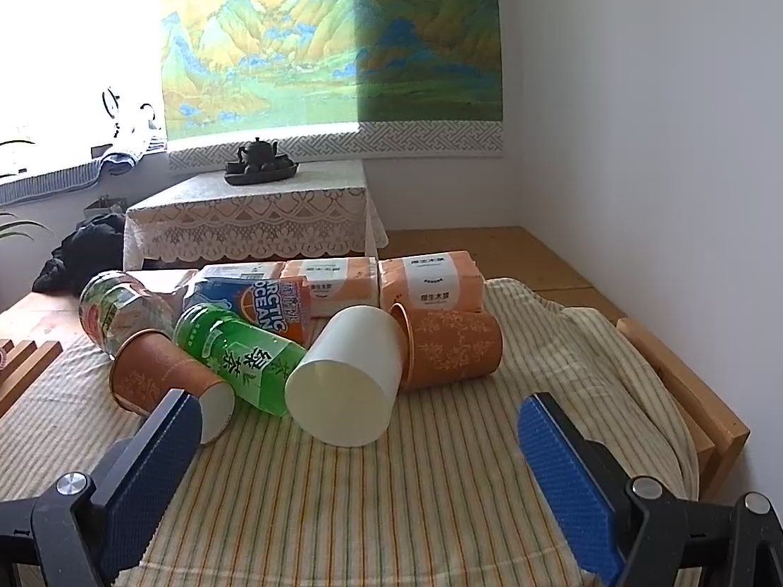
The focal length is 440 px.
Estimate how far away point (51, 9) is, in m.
1.967
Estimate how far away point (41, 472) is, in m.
0.247
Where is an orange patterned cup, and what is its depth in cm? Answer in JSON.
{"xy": [452, 347], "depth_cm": 33.0}
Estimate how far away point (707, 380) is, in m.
0.719
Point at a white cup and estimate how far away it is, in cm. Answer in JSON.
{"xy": [342, 392], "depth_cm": 27.5}
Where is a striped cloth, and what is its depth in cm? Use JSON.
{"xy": [416, 545], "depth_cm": 21.2}
